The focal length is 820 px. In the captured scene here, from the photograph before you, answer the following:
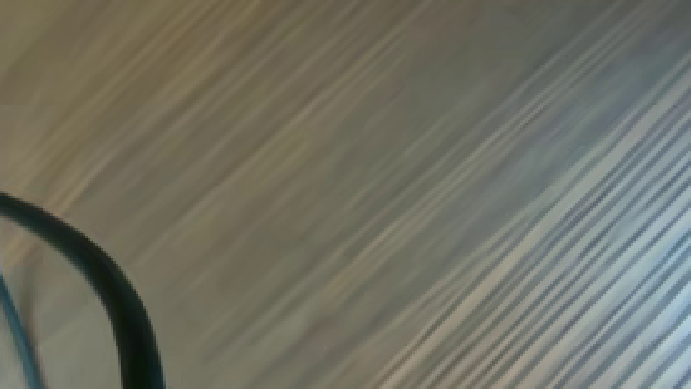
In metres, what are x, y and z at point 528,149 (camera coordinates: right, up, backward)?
(0.061, 0.016, -0.305)

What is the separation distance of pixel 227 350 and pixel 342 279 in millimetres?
47

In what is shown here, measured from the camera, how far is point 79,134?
273 mm

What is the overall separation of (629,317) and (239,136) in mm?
148

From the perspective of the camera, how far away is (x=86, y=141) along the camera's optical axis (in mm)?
274

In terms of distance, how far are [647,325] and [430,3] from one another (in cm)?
13.4

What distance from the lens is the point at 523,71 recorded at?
11.98 inches

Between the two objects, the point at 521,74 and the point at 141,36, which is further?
the point at 521,74

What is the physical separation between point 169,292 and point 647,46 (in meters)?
0.188

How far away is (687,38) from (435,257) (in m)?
0.117

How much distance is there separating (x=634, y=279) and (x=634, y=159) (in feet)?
0.137

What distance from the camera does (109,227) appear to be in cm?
27.6

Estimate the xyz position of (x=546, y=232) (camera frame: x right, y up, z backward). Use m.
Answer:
(0.067, -0.013, -0.306)

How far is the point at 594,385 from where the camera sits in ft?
1.015

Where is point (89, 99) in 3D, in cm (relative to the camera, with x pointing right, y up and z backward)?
(-8.9, 3.3, -27.4)

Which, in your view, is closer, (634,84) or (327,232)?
(327,232)

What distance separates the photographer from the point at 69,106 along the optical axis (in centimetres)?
27.3

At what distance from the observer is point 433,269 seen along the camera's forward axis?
298mm

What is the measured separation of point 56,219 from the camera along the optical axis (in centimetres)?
27.1

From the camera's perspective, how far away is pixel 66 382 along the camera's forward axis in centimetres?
27.2

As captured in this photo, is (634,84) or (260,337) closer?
(260,337)
